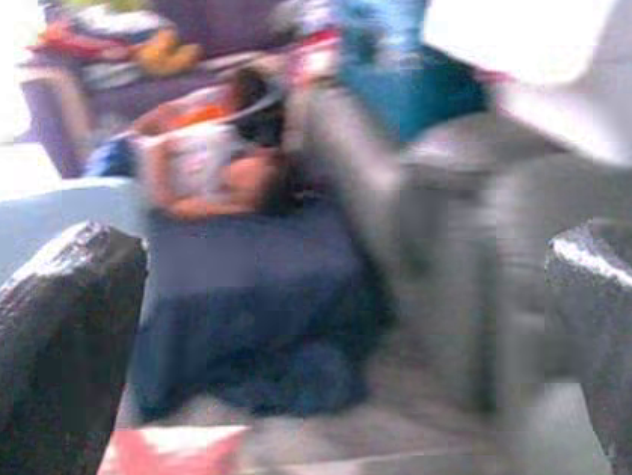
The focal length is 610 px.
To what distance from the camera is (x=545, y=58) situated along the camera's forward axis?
674 millimetres

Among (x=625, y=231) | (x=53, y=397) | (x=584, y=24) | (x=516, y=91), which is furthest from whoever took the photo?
(x=516, y=91)

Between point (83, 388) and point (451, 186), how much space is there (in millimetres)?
846

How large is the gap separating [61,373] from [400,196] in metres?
0.955

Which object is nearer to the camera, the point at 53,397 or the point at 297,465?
the point at 53,397

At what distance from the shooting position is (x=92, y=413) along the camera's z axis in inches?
3.10

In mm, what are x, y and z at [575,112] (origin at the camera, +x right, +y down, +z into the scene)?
(308, -149, 731)

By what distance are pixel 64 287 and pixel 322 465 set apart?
3.495 ft

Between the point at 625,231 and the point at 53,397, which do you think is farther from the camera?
the point at 625,231

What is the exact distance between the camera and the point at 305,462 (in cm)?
107.4

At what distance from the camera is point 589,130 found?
0.724 metres

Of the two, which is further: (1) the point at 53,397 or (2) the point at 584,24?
(2) the point at 584,24

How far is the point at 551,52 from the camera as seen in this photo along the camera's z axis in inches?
26.19

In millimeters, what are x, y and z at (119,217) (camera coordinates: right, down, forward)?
(-243, -24, 757)

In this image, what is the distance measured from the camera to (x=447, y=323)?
1.016 m

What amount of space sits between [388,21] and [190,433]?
2.476 ft

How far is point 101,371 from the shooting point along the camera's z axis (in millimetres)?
82

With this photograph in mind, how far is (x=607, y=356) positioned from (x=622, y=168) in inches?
27.49

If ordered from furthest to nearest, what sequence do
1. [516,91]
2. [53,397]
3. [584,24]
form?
[516,91] → [584,24] → [53,397]

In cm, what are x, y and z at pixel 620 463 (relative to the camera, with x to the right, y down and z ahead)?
(4.1, 3.0, 8.5)

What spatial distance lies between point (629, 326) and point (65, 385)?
7.0cm

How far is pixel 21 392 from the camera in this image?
62mm

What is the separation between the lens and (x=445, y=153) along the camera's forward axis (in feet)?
2.894
